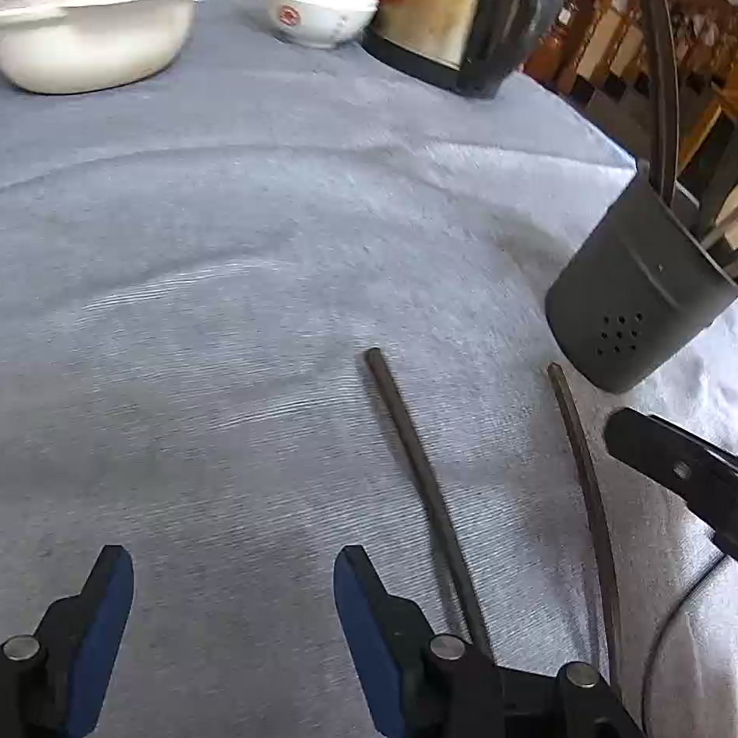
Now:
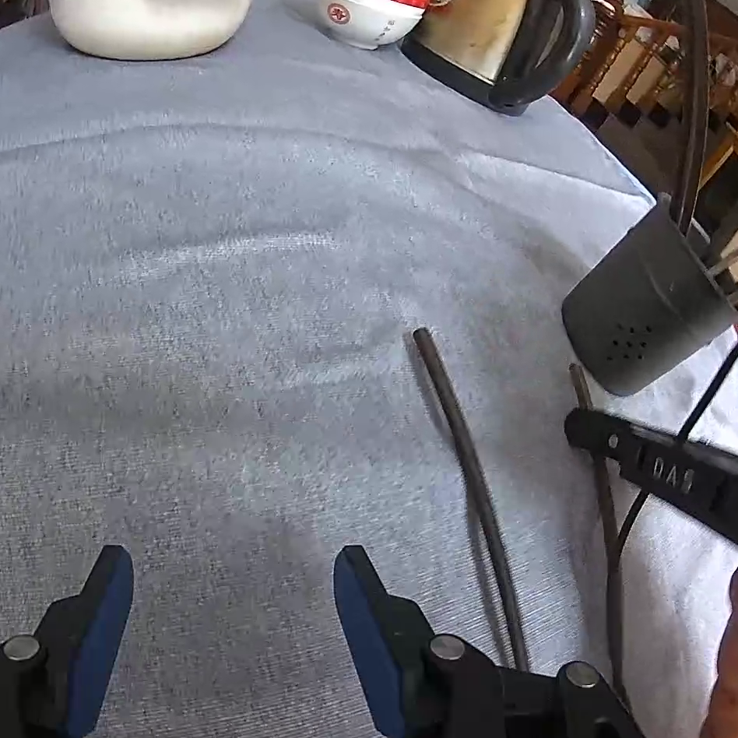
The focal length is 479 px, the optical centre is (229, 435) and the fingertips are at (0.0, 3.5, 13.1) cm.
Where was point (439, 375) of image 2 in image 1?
[394, 400]
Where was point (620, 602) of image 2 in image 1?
[619, 623]
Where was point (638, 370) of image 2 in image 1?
[633, 362]
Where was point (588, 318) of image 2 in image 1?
[574, 310]
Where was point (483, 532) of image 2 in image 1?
[449, 571]
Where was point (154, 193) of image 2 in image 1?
[90, 234]
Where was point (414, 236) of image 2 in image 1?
[370, 244]
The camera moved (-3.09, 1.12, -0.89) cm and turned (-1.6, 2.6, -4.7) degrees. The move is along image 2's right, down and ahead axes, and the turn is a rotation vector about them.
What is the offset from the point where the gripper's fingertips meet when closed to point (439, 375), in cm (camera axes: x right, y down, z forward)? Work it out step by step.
Same point in image 1: (394, 400)
Lens distortion: too large to triangulate
Depth: about 18.7 cm
Right of the camera: about 8.8 cm
Down from the camera: about -2.5 cm
From the fingertips = (right, down, depth) - fingertips = (8.8, -2.5, 18.7) - (0.0, 3.5, 13.1) = (8.8, -6.0, 5.6) cm
Between the fingers? no
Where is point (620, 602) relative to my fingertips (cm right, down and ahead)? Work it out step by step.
Same point in image 1: (619, 623)
Lens distortion: too large to triangulate
Depth: about 16.0 cm
Right of the camera: about 18.5 cm
Down from the camera: about 7.9 cm
From the fingertips = (right, down, depth) - fingertips = (18.5, 7.9, 16.0) - (0.0, 3.5, 13.1) = (18.5, 4.4, 2.9) cm
Between the fingers? no
